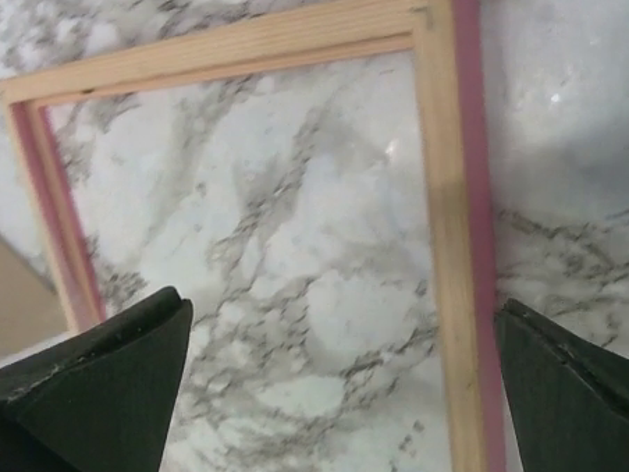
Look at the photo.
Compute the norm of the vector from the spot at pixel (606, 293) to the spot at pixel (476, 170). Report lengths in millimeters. 61 millimeters
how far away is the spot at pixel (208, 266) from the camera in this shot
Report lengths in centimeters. 32.1 centimeters
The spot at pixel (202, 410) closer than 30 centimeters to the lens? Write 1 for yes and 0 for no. 0
